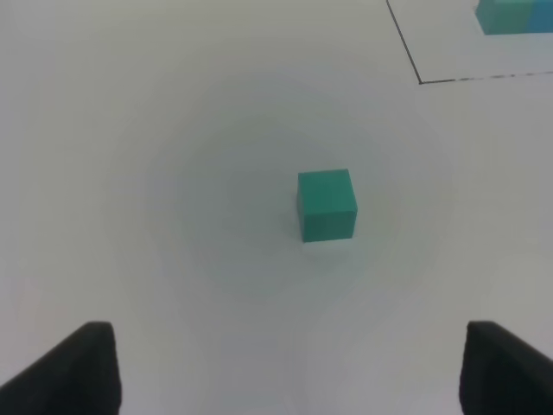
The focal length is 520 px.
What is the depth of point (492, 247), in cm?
42.2
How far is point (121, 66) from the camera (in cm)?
54.9
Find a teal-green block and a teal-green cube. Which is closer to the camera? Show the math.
Teal-green block: pixel (499, 16), depth ≈ 56.9 cm
Teal-green cube: pixel (327, 205), depth ≈ 39.5 cm
Compare the depths: 39.5 < 56.9
Answer: teal-green cube
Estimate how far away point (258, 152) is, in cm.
48.1
